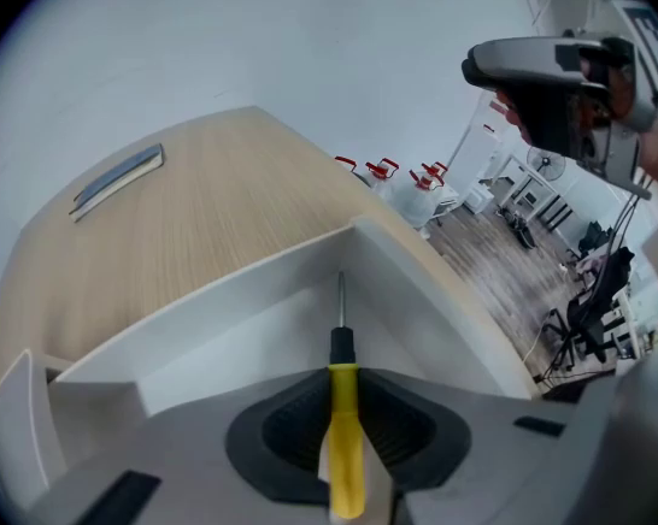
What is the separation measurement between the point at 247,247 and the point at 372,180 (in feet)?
2.879

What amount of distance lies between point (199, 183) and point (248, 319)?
0.221 metres

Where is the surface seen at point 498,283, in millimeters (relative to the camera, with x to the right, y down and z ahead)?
(1443, 154, 1183)

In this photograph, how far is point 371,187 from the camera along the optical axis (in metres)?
0.895

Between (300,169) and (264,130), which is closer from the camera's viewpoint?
(300,169)

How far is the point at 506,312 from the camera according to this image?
3.382 ft

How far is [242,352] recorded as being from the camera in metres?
0.116

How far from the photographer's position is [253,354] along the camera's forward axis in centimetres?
11.7

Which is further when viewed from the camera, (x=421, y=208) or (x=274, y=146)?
(x=421, y=208)

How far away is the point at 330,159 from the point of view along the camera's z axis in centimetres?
29.1

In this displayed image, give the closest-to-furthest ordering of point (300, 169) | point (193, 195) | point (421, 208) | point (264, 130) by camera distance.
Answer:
point (193, 195), point (300, 169), point (264, 130), point (421, 208)

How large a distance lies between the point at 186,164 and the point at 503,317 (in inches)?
72.22

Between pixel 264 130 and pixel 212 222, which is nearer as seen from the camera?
pixel 212 222

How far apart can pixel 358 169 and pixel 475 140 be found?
4.166 feet

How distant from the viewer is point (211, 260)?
15.6 cm

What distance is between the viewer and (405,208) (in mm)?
959

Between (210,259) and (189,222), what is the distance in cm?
6.9

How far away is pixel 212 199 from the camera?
0.205 metres

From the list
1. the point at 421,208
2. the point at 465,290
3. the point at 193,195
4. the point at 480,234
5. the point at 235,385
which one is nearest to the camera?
the point at 235,385

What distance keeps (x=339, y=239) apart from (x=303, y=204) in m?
0.107

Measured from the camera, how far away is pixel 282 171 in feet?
0.830

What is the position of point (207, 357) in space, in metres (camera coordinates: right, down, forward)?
(-0.089, 0.067, 0.109)

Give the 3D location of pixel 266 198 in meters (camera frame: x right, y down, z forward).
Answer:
(-0.076, -0.080, 0.214)
